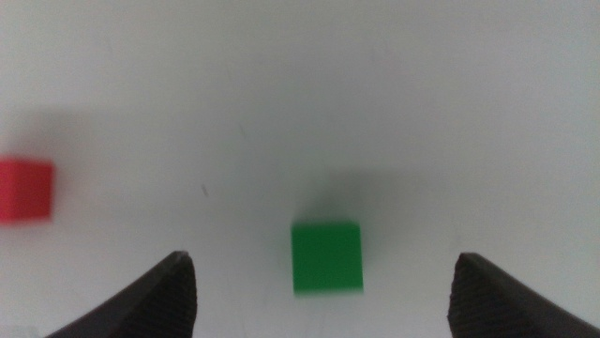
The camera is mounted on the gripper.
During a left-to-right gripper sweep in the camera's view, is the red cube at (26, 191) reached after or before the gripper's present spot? before
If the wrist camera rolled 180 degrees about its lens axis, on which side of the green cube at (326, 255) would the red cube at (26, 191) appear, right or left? right
